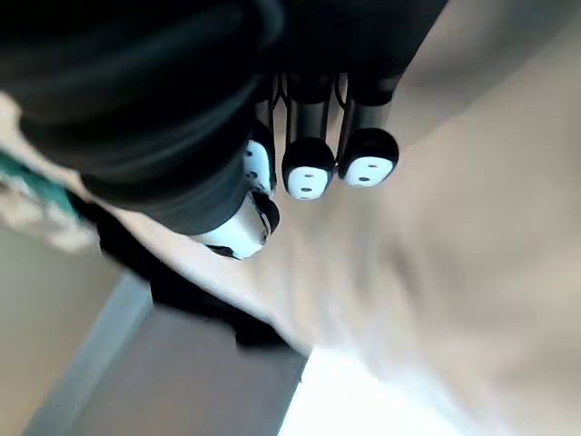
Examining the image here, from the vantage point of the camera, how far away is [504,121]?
0.14 metres

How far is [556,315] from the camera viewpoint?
0.18m

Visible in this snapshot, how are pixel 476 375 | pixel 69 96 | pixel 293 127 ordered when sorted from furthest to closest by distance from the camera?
pixel 476 375, pixel 293 127, pixel 69 96

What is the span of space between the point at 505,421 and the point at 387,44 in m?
0.31

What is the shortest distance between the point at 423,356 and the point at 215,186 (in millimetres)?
258

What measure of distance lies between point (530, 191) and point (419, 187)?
0.06m

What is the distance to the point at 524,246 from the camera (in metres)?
0.17

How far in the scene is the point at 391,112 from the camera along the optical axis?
0.551ft

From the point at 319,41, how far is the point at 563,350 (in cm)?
25.0

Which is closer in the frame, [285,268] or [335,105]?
[335,105]

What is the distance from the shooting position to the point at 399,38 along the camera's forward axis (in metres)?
0.06

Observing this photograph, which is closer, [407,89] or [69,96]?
[69,96]

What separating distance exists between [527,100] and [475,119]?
0.076ft

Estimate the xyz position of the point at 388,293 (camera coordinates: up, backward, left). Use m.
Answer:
(-0.056, -0.235, -0.090)

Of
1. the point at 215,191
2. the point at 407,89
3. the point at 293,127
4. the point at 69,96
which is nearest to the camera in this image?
the point at 69,96

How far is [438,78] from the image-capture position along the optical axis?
0.487ft

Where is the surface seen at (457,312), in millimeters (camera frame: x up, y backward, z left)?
(-64, -211, -135)

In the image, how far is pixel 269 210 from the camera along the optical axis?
0.14 meters

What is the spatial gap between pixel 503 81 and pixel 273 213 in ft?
0.44

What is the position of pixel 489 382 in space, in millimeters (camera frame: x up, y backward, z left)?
(-126, -222, -169)

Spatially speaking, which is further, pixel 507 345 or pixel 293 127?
pixel 507 345

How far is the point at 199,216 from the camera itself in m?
0.09

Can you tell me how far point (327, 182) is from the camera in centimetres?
10.3
